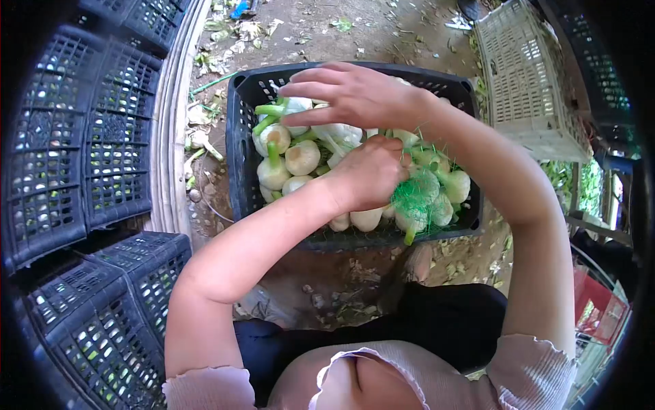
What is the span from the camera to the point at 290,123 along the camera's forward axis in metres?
0.229

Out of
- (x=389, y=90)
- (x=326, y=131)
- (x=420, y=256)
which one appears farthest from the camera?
(x=420, y=256)

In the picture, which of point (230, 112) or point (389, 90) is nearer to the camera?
point (389, 90)

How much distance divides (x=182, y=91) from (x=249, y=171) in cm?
32.5

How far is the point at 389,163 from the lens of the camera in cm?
21.3

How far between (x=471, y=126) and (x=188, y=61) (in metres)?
0.626

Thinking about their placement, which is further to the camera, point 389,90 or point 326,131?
point 326,131

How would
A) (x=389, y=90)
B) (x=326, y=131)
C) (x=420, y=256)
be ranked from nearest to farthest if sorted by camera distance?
1. (x=389, y=90)
2. (x=326, y=131)
3. (x=420, y=256)

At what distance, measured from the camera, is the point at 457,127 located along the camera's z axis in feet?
0.530

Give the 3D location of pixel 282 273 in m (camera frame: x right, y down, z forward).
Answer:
(-0.118, 0.174, 0.577)

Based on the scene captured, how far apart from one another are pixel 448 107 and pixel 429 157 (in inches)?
5.95

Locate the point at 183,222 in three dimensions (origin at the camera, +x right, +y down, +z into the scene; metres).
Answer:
(-0.363, 0.027, 0.458)

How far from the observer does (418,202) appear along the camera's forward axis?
0.295 meters

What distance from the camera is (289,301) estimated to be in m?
0.600

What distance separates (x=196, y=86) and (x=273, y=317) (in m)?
0.702

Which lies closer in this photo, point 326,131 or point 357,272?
point 326,131

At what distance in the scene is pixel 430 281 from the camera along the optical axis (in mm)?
595

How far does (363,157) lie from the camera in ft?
0.742

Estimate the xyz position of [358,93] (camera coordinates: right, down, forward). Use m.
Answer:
(0.036, -0.123, 0.193)

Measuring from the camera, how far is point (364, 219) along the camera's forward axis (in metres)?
0.317

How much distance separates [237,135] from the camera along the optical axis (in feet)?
0.978

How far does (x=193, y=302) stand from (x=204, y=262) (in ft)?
0.137

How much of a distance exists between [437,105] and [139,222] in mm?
734
